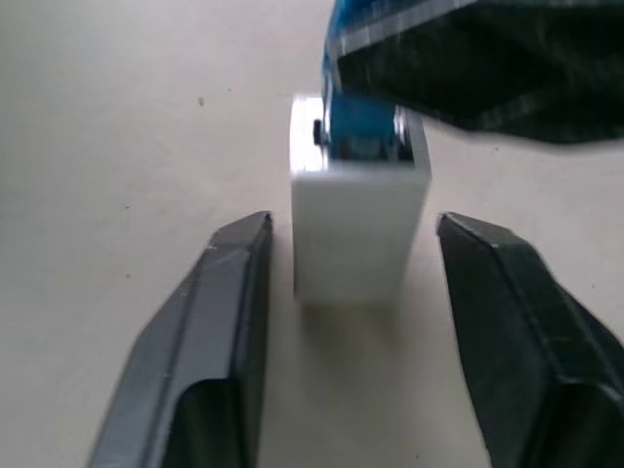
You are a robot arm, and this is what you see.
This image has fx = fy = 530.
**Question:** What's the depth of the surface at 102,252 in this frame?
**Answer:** Approximately 10.1 centimeters

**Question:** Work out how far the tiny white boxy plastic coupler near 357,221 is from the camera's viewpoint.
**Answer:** Approximately 8.8 centimeters

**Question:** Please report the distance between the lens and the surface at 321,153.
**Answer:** Approximately 8.5 centimeters

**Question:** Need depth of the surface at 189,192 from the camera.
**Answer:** Approximately 10.7 centimeters

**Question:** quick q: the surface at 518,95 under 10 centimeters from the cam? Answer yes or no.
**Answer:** Yes

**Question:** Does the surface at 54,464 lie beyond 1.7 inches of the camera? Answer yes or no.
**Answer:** Yes

